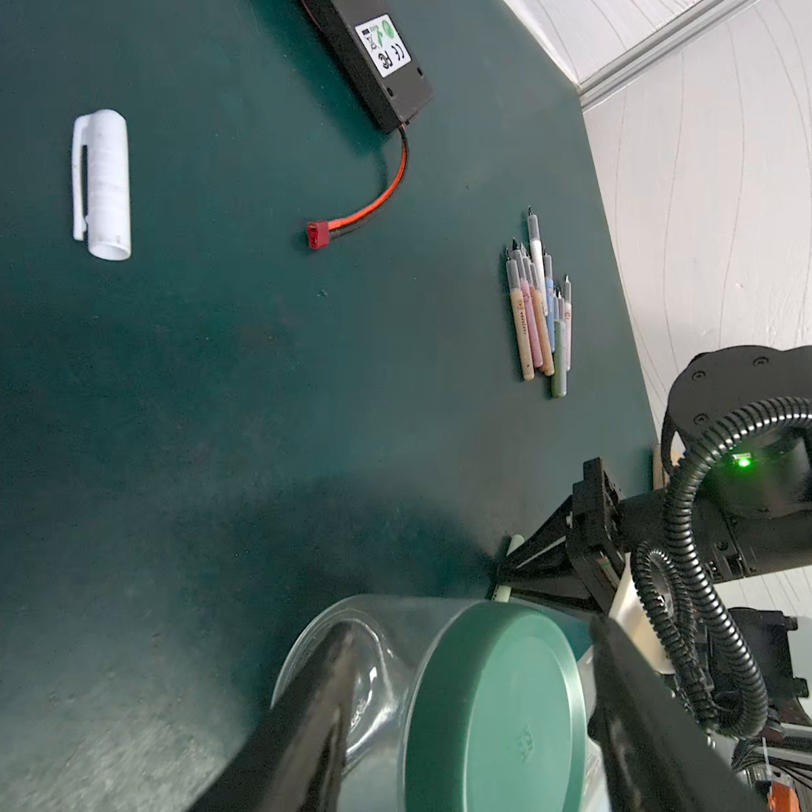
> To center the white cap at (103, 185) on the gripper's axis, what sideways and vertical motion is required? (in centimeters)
Left: 14.2 centimeters / up: 7.5 centimeters.
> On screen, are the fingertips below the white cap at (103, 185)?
Yes.
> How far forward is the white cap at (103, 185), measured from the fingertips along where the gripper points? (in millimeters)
134 millimeters.
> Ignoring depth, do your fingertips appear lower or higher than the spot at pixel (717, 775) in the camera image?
Higher.
